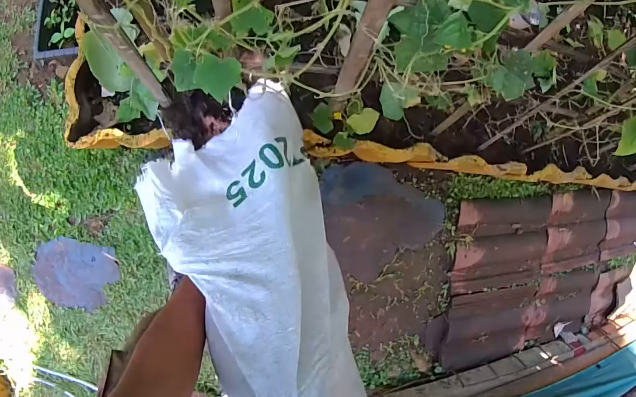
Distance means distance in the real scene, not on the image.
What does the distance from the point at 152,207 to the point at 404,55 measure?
0.420 meters

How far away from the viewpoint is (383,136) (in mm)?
839

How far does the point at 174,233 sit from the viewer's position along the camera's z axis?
0.461 metres

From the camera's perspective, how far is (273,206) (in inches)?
18.78

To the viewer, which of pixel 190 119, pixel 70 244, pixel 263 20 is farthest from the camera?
pixel 70 244

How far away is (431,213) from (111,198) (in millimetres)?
976

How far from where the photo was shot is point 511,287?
46.38 inches

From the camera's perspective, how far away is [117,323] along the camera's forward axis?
0.999 meters

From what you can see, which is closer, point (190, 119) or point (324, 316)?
point (324, 316)

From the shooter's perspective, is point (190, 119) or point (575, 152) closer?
point (190, 119)

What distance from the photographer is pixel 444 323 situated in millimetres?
1173

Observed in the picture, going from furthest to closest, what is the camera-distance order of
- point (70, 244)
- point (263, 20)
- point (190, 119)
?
1. point (70, 244)
2. point (190, 119)
3. point (263, 20)

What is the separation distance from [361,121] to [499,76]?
32.9cm

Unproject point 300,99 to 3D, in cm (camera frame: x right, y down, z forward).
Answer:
(-3.6, -21.7, 76.4)

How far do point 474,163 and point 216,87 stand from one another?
0.665m

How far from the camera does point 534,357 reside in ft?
3.772

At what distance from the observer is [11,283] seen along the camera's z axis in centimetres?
89.0

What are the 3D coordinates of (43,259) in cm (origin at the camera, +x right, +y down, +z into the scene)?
(-88.8, 19.4, 90.0)

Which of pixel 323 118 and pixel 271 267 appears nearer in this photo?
pixel 271 267

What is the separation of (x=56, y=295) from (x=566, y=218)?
1.863 metres

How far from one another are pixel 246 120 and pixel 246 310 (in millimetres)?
341

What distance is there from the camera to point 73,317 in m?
0.962

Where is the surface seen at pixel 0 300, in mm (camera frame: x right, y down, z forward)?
(-1195, 384, 914)
